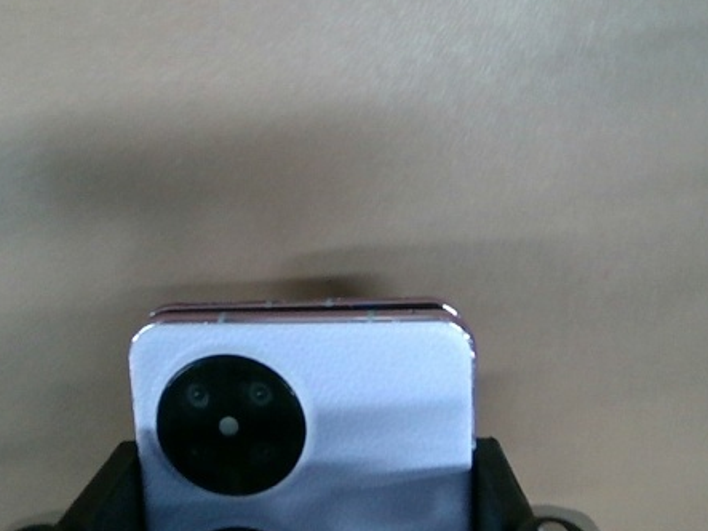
Q: In this picture, how far from the camera is the spot at (x=691, y=331) in cm? Return JSON.
A: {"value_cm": 18.2}
Q: In this picture, how far from the camera is the spot at (x=216, y=192) in cm? Return JSON.
A: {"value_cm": 16.4}
Q: In this picture, how far from the camera is the spot at (x=440, y=266) in cm? Return JSON.
A: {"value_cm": 17.2}
Q: In this picture, how far from the camera is the spot at (x=352, y=467) in cm? Return JSON.
A: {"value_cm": 13.2}
Q: In this picture, how far from the camera is the spot at (x=681, y=154) in cm? Return JSON.
A: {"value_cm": 16.8}
Q: In this picture, how far from the camera is the spot at (x=512, y=43) in cm? Return JSON.
A: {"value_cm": 15.8}
Q: Tell me the distance from the viewpoint to the spot at (x=558, y=123). Report lengths in cm. Return JSON.
A: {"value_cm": 16.4}
Q: How far from the spot at (x=691, y=331) is the spot at (x=558, y=123) in cm? Return JSON.
A: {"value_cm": 7.5}
